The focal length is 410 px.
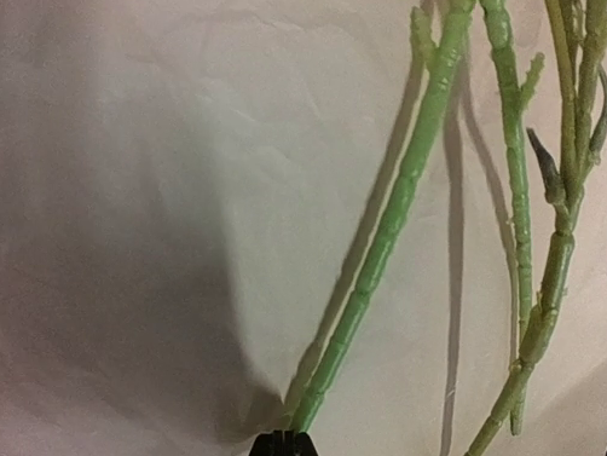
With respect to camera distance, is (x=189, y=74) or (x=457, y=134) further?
(x=457, y=134)

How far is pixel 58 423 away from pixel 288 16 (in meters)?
0.096

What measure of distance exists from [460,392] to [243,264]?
0.101m

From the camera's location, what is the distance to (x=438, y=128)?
0.095 meters

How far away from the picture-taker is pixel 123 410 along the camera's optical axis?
77 mm

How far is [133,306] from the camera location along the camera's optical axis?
0.073 metres

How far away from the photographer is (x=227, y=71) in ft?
0.230

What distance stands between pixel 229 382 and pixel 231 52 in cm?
6.9

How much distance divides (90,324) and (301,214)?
0.157 ft

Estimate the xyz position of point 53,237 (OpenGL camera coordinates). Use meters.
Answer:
(-0.043, -0.001, -0.063)

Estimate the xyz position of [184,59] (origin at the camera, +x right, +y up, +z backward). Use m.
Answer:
(-0.021, 0.030, -0.066)

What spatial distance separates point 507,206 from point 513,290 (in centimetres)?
3.4

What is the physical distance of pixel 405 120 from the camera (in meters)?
0.091

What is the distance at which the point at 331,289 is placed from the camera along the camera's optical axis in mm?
93

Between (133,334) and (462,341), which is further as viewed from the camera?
(462,341)

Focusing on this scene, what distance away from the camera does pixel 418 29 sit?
86 mm

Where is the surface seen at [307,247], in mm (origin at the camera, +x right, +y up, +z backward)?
(1, -4, -88)

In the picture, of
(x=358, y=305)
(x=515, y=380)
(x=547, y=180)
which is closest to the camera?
(x=358, y=305)

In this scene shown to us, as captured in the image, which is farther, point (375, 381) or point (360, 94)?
point (375, 381)

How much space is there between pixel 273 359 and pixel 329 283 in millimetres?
22

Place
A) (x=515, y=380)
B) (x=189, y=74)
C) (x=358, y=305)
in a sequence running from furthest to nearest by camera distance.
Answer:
(x=515, y=380), (x=358, y=305), (x=189, y=74)

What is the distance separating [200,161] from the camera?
2.84 inches

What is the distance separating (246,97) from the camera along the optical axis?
0.073 meters
